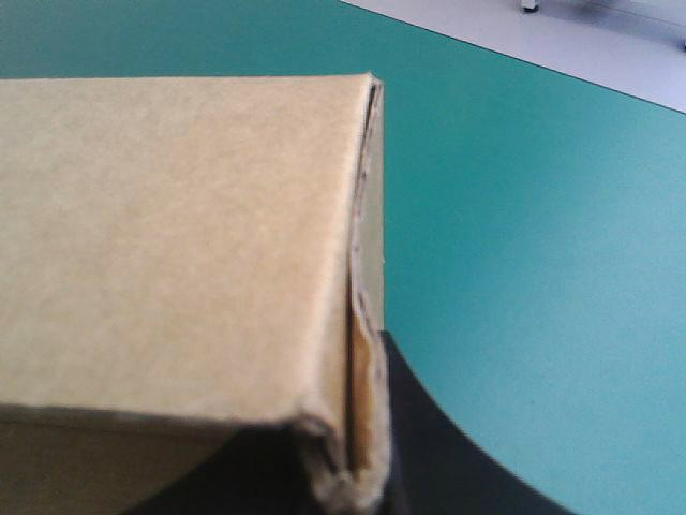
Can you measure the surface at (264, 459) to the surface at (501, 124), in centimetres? 31.4 centimetres
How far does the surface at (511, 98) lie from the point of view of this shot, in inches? 14.1 inches
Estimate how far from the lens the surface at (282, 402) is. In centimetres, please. 6.8 centimetres
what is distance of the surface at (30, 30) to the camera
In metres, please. 0.476 metres
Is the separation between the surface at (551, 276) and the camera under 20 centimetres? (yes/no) No
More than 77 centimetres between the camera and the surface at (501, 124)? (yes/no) No
